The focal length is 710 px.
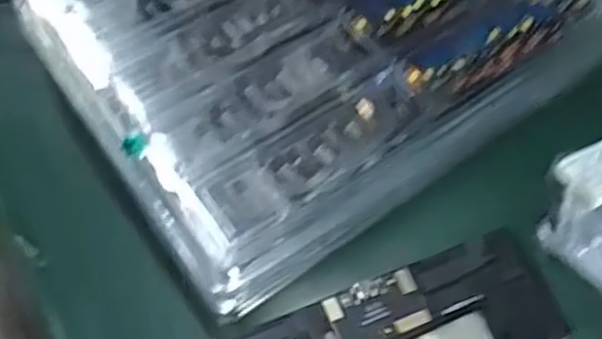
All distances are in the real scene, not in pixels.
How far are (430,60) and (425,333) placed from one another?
0.157 meters

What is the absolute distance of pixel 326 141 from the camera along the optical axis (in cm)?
34.6

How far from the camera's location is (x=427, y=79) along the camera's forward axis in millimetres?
364

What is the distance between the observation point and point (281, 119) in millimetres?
345

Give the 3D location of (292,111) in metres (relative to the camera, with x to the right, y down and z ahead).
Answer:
(-0.004, -0.029, 0.347)

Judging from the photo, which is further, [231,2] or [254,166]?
[231,2]

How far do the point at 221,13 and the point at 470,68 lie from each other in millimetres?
135

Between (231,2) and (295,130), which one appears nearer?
(295,130)

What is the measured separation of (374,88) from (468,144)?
0.057m

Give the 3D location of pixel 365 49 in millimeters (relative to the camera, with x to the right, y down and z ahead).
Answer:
(34, -63, 374)

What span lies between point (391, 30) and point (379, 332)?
18.5 centimetres

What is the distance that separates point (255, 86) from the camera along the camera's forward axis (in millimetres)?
359

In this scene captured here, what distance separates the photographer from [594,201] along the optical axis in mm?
352

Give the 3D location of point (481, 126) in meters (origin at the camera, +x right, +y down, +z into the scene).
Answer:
(0.092, -0.022, 0.365)

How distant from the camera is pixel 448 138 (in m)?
0.351

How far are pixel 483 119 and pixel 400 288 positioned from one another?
0.130 meters

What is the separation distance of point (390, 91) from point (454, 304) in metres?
0.127

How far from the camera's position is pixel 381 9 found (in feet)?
1.268

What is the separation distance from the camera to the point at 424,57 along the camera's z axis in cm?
36.7

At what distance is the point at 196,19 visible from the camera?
0.374 m
